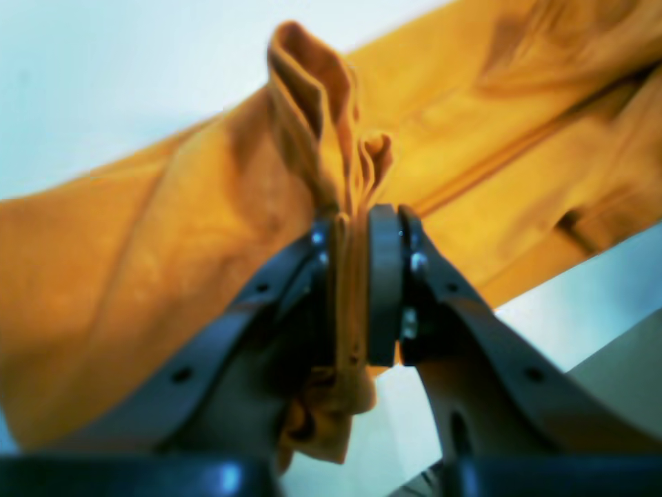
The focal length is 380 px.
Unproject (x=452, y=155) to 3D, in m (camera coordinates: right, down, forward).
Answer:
(0.054, -0.041, 0.163)

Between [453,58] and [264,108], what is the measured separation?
9.3 cm

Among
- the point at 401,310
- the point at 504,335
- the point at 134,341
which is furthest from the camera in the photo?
the point at 134,341

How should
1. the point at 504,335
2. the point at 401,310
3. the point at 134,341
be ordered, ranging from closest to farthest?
1. the point at 504,335
2. the point at 401,310
3. the point at 134,341

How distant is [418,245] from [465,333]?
3.2 centimetres

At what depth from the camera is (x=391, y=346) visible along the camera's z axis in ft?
0.315

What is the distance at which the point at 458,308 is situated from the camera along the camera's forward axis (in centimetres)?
7.5

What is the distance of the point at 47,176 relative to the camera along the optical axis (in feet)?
0.542

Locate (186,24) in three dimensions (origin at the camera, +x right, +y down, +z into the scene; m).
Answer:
(-0.063, -0.098, 0.170)

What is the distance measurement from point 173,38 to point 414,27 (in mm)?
107

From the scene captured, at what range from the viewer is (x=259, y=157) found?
14.9 cm

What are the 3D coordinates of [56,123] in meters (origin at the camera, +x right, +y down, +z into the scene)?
(-0.114, -0.052, 0.166)

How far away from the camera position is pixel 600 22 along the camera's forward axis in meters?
0.173

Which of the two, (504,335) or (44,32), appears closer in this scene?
(504,335)

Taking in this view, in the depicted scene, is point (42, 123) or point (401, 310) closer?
point (401, 310)

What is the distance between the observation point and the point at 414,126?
0.162 metres

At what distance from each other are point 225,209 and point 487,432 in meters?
0.119

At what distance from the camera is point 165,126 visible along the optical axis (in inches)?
6.67

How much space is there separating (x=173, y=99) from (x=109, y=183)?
0.047 m

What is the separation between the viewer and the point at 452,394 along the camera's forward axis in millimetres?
77

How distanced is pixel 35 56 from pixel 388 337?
0.185 m

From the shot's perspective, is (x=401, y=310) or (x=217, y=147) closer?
(x=401, y=310)

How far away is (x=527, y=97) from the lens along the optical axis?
0.171m
